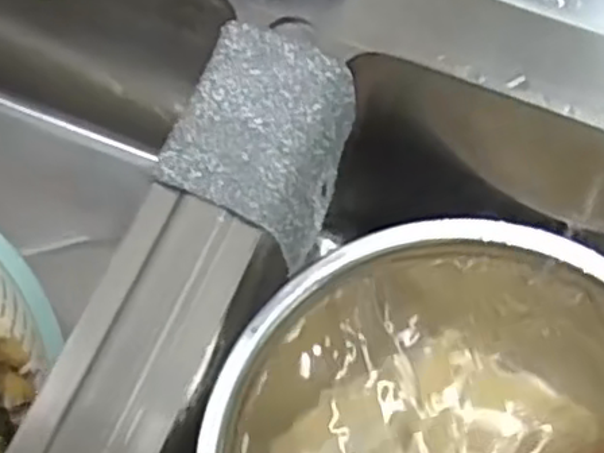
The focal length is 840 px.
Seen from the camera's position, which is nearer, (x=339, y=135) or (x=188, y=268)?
(x=188, y=268)

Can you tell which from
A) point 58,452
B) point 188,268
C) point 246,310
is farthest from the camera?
point 246,310

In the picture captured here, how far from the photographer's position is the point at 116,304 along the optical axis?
32.3 centimetres

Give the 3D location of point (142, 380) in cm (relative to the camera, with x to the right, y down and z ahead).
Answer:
(-5.9, 5.7, 30.9)

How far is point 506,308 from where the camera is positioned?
0.46 m

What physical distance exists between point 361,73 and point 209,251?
11.6 centimetres

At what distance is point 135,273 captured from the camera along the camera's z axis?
329 mm

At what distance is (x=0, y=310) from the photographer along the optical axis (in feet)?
1.56

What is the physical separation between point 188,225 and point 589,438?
265mm

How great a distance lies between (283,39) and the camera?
36.8 centimetres

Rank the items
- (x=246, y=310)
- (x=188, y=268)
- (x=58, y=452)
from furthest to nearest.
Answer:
(x=246, y=310)
(x=188, y=268)
(x=58, y=452)

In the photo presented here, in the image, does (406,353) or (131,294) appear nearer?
(131,294)

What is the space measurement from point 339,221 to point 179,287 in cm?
22.2

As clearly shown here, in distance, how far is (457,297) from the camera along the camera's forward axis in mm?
461

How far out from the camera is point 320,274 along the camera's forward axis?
0.44 m

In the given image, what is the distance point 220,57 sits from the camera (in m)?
0.37

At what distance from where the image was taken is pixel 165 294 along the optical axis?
32.4 cm

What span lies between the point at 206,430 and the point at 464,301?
157 millimetres

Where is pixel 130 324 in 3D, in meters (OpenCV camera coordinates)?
(-0.066, 0.037, 0.318)

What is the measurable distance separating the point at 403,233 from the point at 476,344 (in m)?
0.07

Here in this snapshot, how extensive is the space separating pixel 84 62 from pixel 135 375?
0.27 m

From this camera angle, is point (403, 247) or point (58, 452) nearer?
point (58, 452)

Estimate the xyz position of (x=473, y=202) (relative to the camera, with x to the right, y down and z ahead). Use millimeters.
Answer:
(95, -13, 467)
